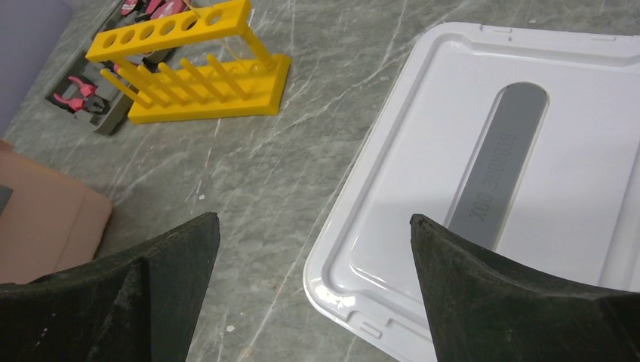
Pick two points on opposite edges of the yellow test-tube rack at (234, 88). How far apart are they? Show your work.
Actual size ~ 20.5 cm
Edges: (119, 66), (285, 55)
Apparent size = sqrt((285 - 119)**2 + (66 - 55)**2) = 166 px
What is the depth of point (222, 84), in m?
0.40
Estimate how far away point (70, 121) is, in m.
0.53
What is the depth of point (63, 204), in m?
0.34
